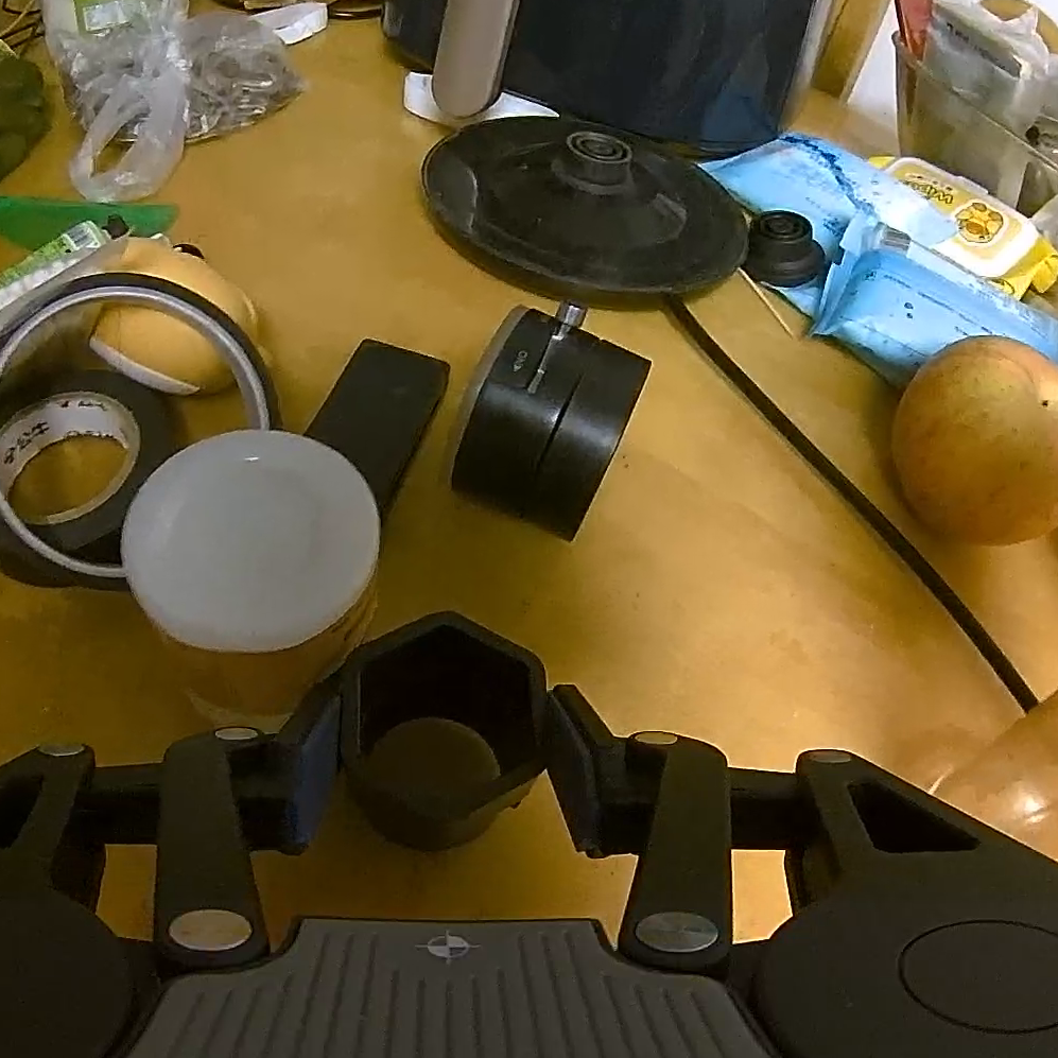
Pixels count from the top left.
Q: From the viewpoint of the camera, is the apple at pixel [990, 439] to the right or left of the black tape roll at pixel [56, 468]?
A: right
Q: right or left: where does the white-lidded jar at pixel [252, 552] have to go to get to the black caster wheel at pixel [548, 434]?
A: right
Q: Where the apple at pixel [990, 439] is the reference, is the flat black block at pixel [384, 414] right or left of it in the photo?
A: left
